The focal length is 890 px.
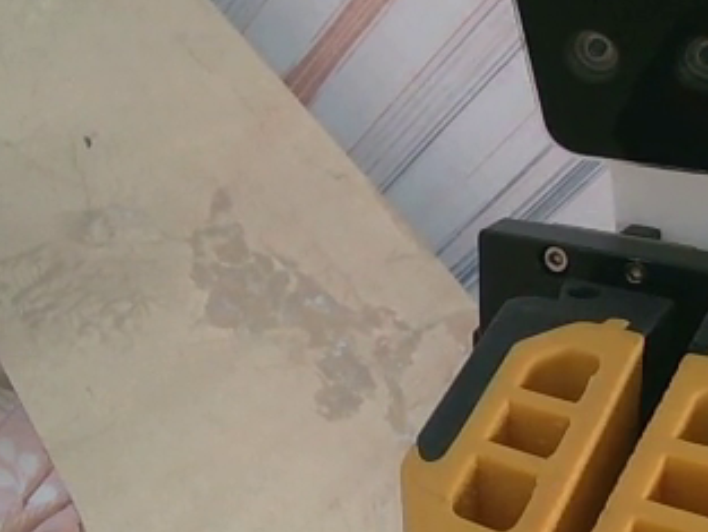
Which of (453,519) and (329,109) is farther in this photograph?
(329,109)

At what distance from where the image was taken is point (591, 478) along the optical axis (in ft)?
0.387

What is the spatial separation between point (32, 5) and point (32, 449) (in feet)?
1.263

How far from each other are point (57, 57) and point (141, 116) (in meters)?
0.059

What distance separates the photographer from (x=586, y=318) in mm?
143

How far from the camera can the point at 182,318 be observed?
51.1cm

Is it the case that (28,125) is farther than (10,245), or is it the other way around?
(28,125)

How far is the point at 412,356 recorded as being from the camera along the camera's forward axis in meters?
0.619

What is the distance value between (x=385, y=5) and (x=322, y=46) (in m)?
0.071

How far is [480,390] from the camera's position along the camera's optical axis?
133 millimetres

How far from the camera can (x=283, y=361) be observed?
539 millimetres

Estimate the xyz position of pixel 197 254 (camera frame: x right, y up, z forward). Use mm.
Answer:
(-91, 6, 552)

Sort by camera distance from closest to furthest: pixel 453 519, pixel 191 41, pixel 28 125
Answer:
pixel 453 519 → pixel 28 125 → pixel 191 41

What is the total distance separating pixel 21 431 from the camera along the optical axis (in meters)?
0.314

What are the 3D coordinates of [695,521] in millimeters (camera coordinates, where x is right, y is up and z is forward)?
(42, -31, 103)

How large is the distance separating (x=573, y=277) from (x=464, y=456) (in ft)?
0.164

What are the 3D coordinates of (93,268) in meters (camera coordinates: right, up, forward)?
(-0.136, -0.002, 0.496)

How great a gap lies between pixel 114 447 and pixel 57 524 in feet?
0.443

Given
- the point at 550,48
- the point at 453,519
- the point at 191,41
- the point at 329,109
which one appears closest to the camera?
the point at 453,519

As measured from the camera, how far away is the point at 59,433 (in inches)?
16.60

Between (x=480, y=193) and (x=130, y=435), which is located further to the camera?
(x=480, y=193)

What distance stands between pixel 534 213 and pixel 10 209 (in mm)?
415

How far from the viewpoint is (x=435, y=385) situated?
0.612 meters
